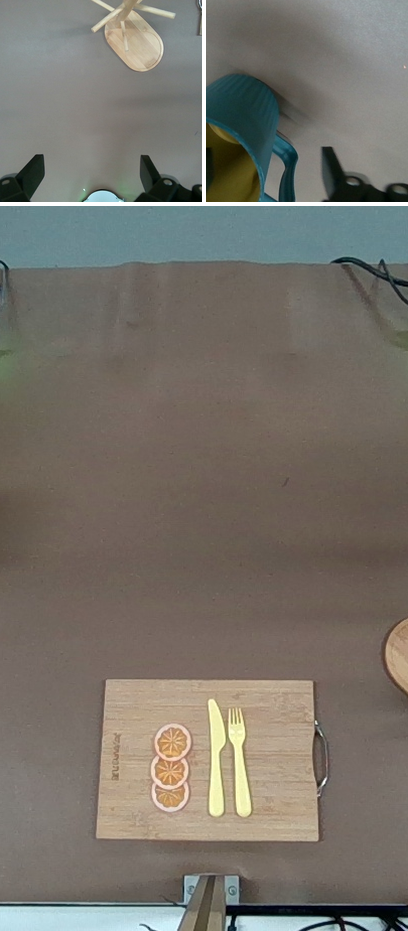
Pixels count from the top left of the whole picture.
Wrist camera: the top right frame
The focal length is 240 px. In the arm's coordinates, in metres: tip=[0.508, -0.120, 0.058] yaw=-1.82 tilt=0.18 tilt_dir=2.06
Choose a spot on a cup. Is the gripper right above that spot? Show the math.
Cup: at (239, 106)
Spot straight below the gripper: (266, 155)
Gap right in the image ≈ -0.018 m
Gap up in the image ≈ 0.037 m
Image right, in the arm's axes = (cos(yaw), sin(yaw)) = (cos(-1.82), sin(-1.82)) = (-0.247, -0.969)
Image up, in the arm's axes = (-sin(yaw), cos(yaw)) = (0.969, -0.247)
Move = gap right * image right + gap up * image up = -0.018 * (-0.247, -0.969) + 0.037 * (0.969, -0.247) = (0.040, 0.008) m
New position = tip + move = (0.508, -0.120) + (0.040, 0.008) = (0.548, -0.112) m
Distance to move = sqrt(0.040^2 + 0.008^2) = 0.041 m
Lined up (within 0.02 m)? 0.041 >= 0.02, so no
